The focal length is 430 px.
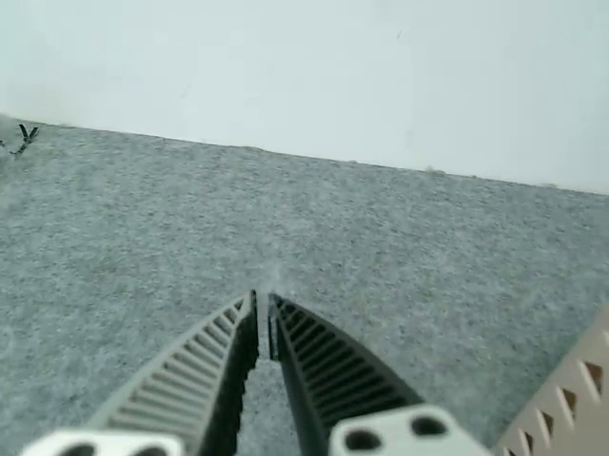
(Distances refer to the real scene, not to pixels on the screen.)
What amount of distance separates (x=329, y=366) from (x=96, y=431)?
4.5 centimetres

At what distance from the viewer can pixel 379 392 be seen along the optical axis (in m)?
0.083

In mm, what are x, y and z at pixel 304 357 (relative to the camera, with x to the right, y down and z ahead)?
(2, 30, 95)

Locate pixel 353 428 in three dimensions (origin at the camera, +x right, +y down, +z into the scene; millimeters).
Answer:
(9, 33, 70)

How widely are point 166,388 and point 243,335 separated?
0.082 feet

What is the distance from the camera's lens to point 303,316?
111 mm

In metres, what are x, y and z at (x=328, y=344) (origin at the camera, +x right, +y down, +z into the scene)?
(0.008, 0.027, 0.097)

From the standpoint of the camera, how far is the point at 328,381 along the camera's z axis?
0.287 feet

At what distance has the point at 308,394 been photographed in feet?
0.275

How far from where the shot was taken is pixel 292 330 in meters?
0.104

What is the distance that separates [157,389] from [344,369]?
38 millimetres

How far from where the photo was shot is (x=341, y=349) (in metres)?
0.096

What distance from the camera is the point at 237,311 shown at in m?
0.115

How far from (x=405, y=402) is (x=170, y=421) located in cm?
4.2

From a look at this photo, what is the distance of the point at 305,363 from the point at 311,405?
0.039 feet

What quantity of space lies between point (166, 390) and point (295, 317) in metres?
0.037

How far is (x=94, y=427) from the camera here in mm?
74

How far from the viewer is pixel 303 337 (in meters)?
0.100
